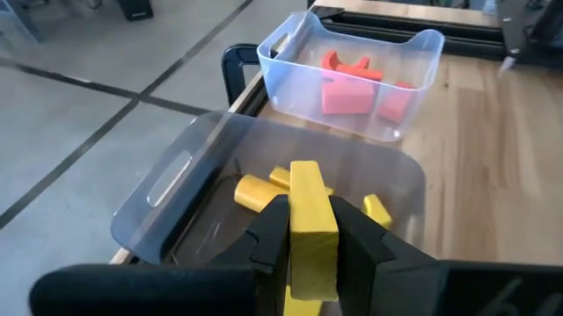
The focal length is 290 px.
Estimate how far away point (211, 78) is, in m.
2.07
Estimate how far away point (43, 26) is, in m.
2.76
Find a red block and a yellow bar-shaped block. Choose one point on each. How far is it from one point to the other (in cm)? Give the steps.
Red block: at (348, 95), depth: about 31.5 cm
Yellow bar-shaped block: at (372, 201), depth: about 24.7 cm
Difference across the image: about 10.8 cm
Depth difference = 31.5 - 24.7 = 6.8 cm
Straight-line distance = sqrt(difference across the image^2 + depth difference^2) = sqrt(10.8^2 + 6.8^2) = 12.8 cm
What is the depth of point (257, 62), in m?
0.42
